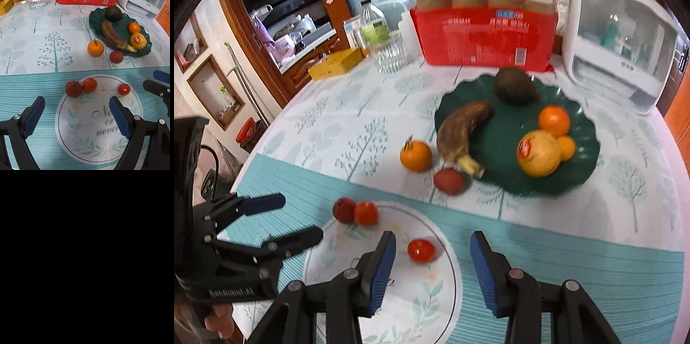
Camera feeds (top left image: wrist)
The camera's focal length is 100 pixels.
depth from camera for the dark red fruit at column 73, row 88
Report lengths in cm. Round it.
17 cm
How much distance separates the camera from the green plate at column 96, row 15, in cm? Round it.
29 cm
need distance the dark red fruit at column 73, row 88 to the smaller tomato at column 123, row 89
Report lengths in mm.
106 mm
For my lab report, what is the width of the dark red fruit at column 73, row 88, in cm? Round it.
3 cm
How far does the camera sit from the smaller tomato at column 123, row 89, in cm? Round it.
18 cm
